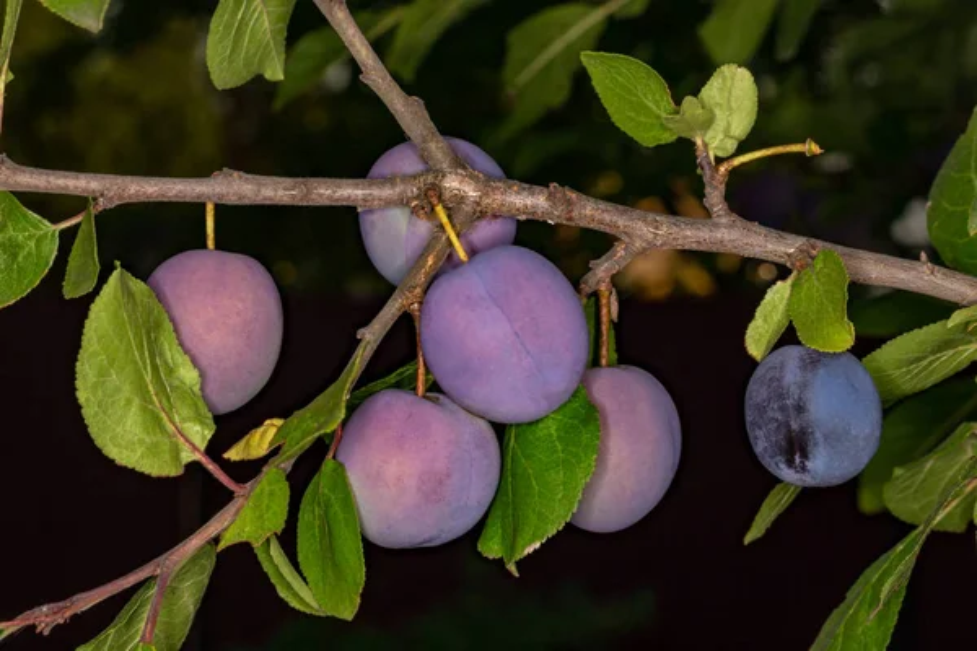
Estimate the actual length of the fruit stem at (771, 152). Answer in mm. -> Best guess, 25 millimeters.
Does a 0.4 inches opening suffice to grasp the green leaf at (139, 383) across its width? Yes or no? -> No.
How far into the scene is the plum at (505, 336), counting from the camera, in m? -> About 0.444 meters.
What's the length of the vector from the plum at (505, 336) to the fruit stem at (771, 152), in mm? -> Roughly 91 millimeters in a straight line.
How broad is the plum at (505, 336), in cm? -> roughly 3.8 centimeters
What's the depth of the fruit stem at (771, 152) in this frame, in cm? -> The fruit stem at (771, 152) sits about 48.9 centimeters away.
